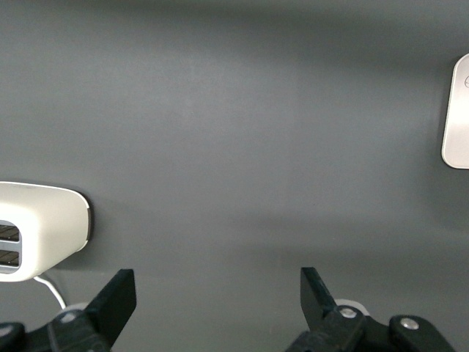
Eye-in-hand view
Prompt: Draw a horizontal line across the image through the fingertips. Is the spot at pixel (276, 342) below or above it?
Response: Below

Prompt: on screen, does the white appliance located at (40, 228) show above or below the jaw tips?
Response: Above

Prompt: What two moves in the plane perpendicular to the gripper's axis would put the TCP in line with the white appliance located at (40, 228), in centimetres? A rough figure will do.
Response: Left 31 centimetres, down 4 centimetres

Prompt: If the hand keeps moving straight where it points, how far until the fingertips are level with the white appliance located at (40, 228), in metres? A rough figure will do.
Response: 0.29 metres

